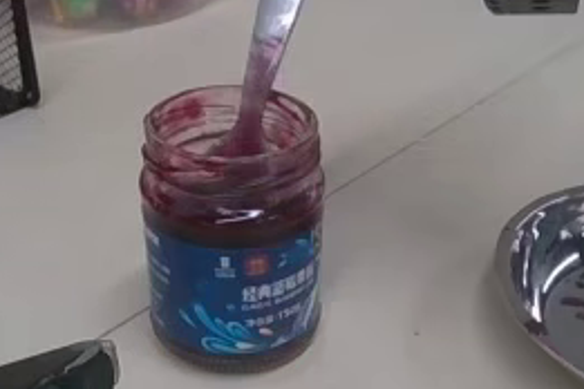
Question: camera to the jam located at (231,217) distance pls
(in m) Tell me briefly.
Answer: The estimated depth of the jam located at (231,217) from the camera is 0.258 m.

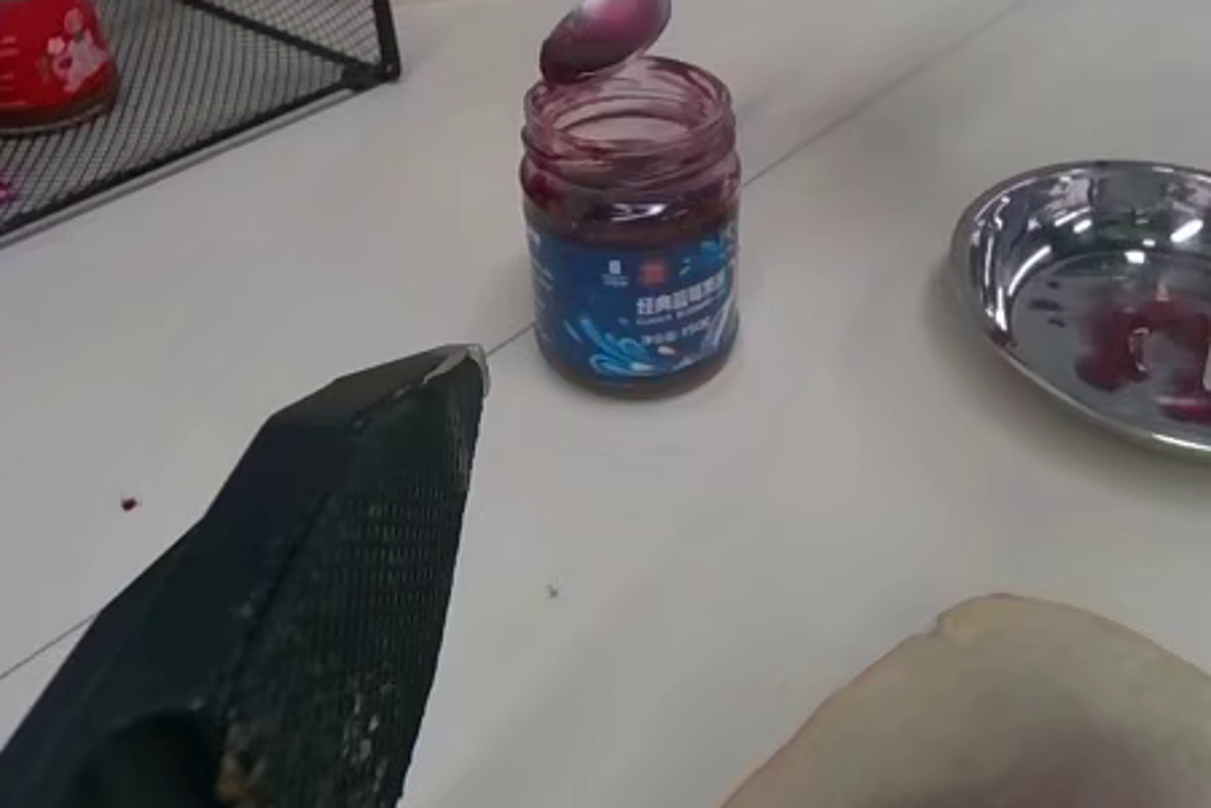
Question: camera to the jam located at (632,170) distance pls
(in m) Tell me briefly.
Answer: The estimated depth of the jam located at (632,170) from the camera is 0.256 m.

